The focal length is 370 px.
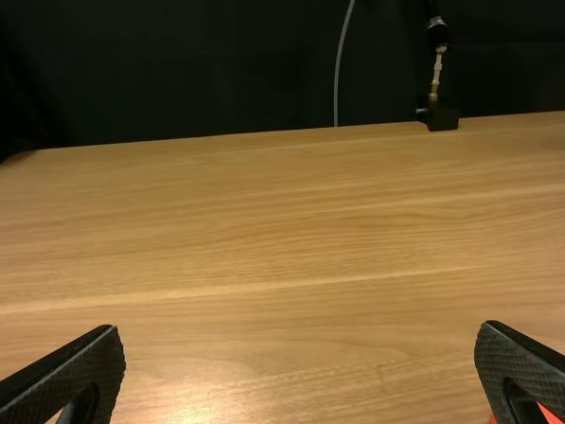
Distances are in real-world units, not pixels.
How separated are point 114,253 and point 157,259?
0.154 feet

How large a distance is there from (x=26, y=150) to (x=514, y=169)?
0.72 meters

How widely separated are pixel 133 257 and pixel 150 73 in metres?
0.40

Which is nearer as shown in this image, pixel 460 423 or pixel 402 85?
pixel 460 423

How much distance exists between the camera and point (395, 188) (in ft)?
1.41

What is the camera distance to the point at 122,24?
1.929 feet

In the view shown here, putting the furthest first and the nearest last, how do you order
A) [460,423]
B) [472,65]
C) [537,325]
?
[472,65] → [537,325] → [460,423]

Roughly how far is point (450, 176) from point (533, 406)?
0.42m

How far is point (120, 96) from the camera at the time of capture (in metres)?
0.65

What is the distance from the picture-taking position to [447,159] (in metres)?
0.48

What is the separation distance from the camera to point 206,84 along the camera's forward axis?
0.65m

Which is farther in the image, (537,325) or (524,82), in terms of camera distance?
(524,82)

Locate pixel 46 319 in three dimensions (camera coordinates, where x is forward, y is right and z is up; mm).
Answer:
(295, -186, -85)

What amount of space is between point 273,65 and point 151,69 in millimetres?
204

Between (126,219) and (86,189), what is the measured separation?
0.343 feet

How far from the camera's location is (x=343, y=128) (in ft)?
1.94

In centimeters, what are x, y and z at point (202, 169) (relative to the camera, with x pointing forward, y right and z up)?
(49.8, -10.7, 5.6)

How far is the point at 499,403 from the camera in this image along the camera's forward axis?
0.230ft

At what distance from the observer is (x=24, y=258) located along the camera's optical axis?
1.186ft

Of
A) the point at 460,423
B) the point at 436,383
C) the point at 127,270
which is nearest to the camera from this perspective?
the point at 460,423

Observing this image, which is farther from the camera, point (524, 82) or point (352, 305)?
point (524, 82)

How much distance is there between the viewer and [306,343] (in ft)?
0.86

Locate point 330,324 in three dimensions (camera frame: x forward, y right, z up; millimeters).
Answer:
(274, 36, -83)
